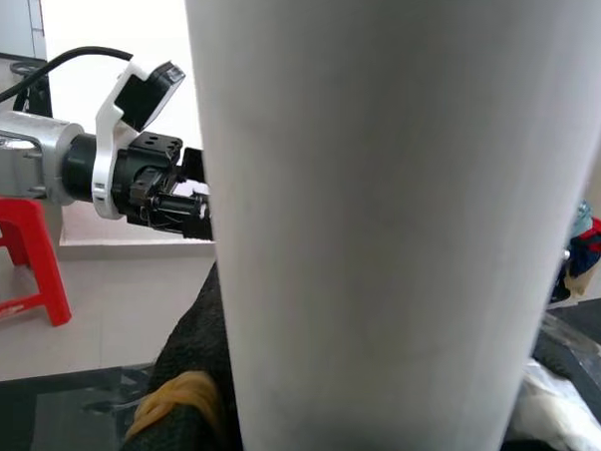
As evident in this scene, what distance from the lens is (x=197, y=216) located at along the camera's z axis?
0.275 metres

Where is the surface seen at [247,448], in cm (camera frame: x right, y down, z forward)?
(-0.9, 3.9, 7.1)

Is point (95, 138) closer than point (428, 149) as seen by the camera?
No

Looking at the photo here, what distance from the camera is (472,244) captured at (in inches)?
2.09

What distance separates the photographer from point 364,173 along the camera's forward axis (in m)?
0.050

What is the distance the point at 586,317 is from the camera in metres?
0.485

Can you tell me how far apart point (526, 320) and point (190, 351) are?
55 millimetres

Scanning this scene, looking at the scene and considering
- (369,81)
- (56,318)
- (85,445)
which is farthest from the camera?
(56,318)

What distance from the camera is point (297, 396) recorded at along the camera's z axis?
0.064m

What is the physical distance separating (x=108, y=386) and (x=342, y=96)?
28.6cm

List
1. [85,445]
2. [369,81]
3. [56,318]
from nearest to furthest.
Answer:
[369,81] < [85,445] < [56,318]

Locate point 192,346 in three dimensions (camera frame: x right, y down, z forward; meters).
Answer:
(-0.019, 0.022, 0.071)

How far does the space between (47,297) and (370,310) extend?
1.257 meters

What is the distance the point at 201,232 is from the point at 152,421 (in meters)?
0.225

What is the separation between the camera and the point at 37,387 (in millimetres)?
259

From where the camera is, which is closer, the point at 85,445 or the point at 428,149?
the point at 428,149

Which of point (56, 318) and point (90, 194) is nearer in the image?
point (90, 194)

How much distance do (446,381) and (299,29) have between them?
0.176 ft

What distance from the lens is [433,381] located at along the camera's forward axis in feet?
0.200

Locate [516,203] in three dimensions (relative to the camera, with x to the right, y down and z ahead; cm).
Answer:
(2.8, -0.3, 5.2)

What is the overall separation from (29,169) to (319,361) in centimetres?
28.9

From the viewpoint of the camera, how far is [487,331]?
0.193ft

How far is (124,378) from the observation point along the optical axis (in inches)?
10.83
